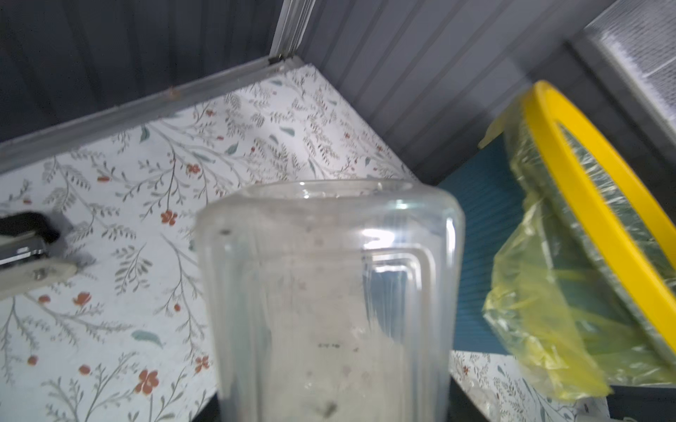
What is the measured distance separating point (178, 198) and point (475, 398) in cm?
55.2

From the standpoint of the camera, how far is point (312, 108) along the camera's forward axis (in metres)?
0.514

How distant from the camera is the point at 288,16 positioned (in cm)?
52.9

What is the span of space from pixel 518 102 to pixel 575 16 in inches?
12.51

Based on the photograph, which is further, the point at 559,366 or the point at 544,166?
the point at 559,366

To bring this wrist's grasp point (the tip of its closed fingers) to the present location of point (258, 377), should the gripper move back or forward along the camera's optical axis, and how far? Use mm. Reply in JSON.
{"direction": "back", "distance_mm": 38}

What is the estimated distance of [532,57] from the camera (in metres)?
0.410

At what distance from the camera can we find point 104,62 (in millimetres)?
312

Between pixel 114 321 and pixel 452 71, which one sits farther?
pixel 452 71

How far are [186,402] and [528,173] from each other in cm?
35.9

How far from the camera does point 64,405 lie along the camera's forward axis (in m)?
0.201

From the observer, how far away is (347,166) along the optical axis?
1.613 ft

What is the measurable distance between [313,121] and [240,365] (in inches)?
19.32

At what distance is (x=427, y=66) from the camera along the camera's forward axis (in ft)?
1.595

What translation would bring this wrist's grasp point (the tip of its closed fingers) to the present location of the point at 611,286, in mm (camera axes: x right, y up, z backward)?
(161, 10, -45)

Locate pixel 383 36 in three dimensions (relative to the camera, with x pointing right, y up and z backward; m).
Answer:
(0.094, 0.341, -0.492)

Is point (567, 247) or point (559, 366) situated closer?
point (567, 247)

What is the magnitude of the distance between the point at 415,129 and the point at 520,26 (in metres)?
0.240

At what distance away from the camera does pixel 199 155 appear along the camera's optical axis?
0.349 metres

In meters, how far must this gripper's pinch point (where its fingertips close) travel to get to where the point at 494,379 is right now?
0.516

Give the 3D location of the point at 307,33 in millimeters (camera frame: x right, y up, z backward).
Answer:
(-74, 398, -568)

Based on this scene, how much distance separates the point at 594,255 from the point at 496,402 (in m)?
0.432

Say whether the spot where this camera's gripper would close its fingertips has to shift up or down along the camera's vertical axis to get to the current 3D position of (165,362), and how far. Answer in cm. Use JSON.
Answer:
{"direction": "down", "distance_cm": 9.3}

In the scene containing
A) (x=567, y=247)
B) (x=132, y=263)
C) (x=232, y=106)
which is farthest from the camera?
(x=232, y=106)

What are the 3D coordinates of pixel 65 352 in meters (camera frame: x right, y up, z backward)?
(-0.245, -0.119, -0.213)

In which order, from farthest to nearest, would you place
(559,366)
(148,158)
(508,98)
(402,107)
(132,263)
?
1. (402,107)
2. (508,98)
3. (148,158)
4. (132,263)
5. (559,366)

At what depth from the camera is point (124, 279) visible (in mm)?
252
